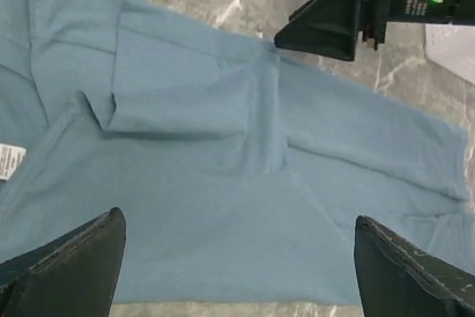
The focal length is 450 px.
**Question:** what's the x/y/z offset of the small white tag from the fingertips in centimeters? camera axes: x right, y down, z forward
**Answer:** (-17.3, -2.6, 17.4)

